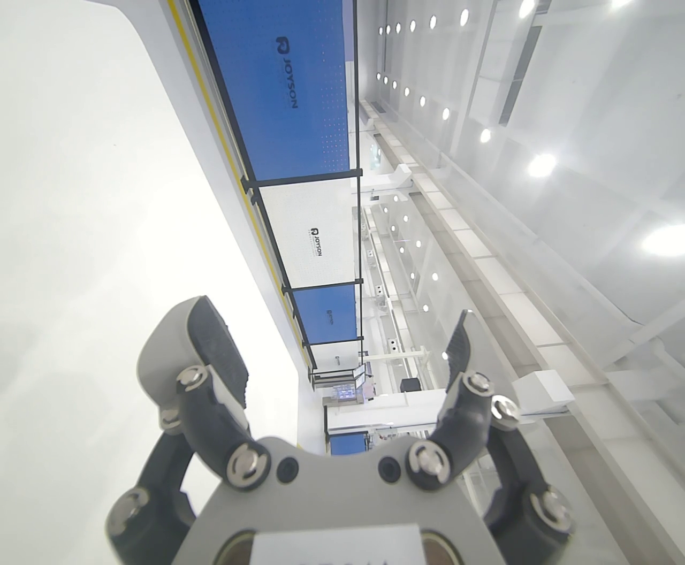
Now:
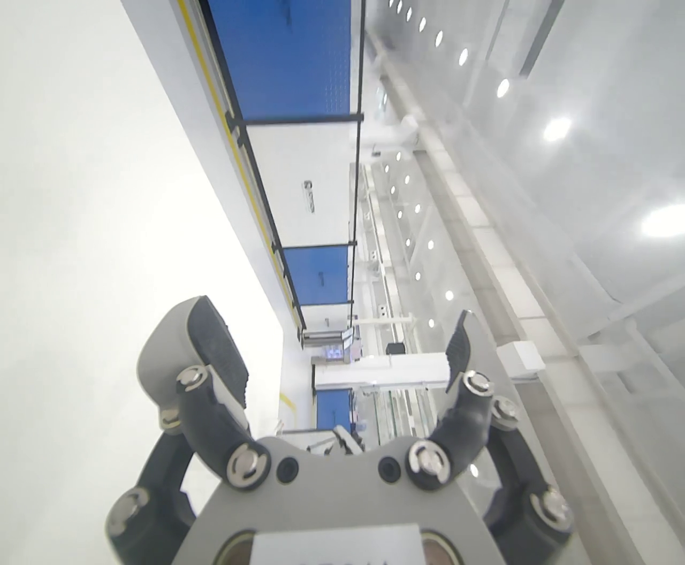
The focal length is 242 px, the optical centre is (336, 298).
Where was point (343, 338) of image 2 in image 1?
[355, 376]
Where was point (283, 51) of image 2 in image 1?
[289, 124]
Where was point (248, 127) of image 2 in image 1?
[261, 188]
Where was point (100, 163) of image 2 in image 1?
[163, 247]
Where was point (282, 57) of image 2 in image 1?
[288, 129]
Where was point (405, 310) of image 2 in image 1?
[416, 343]
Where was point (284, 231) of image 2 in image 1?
[294, 274]
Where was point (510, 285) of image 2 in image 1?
[521, 313]
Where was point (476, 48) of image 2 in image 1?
[456, 107]
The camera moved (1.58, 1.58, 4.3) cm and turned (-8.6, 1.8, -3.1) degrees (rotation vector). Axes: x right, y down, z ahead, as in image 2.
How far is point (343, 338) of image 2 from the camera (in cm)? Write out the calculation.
Match in image 1: (355, 376)
Lens distortion: small
With the camera's turn undone = (355, 376) rotated by (8.6, -1.8, 3.1) degrees = (344, 338)
Parallax in x = 344 - 343 = 1 px, too small to triangulate
Depth: about 436.8 cm
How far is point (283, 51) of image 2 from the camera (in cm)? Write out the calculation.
Match in image 1: (289, 124)
Lens distortion: small
With the camera's turn undone = (289, 124) rotated by (8.6, -1.8, 3.1) degrees = (286, 57)
Parallax in y = 57 - 51 = 6 px, too small to triangulate
Depth: about 163.2 cm
